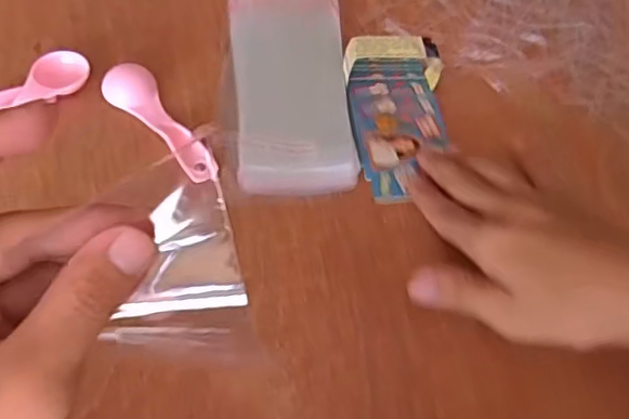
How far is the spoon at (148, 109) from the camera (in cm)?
40.7
